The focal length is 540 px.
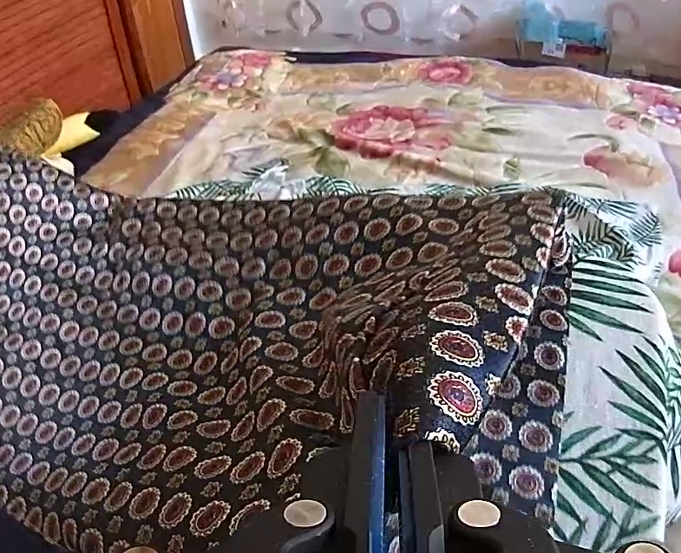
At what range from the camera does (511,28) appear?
6.084 feet

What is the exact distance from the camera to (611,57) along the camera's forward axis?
1752 mm

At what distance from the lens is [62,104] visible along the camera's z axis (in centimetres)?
116.9

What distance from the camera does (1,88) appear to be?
980 mm

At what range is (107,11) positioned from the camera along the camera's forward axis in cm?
121.9

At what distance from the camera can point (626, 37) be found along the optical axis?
66.15 inches
